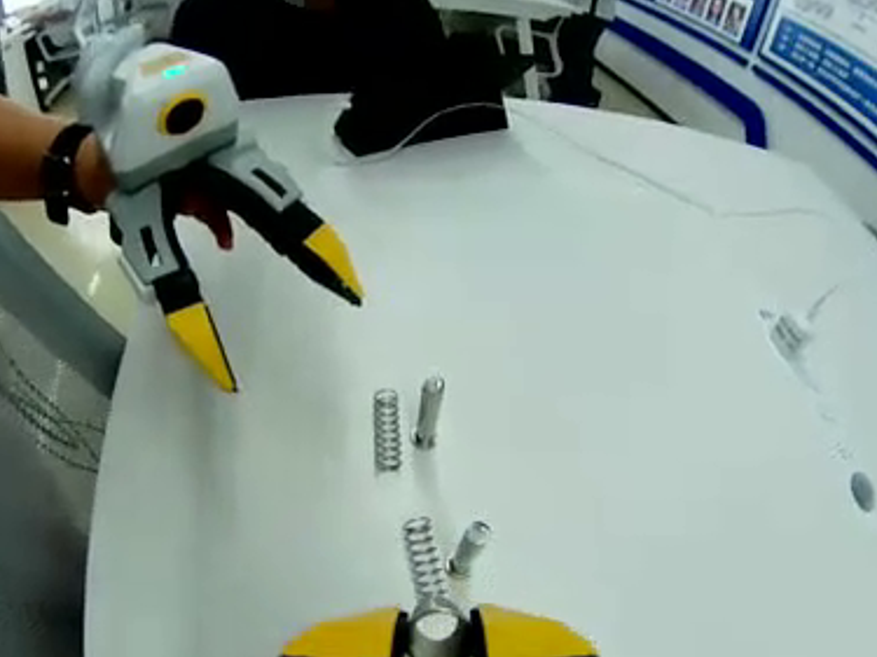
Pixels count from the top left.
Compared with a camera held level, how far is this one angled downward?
approx. 47 deg
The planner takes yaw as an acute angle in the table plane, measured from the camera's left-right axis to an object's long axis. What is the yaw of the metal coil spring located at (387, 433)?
approx. 86 deg
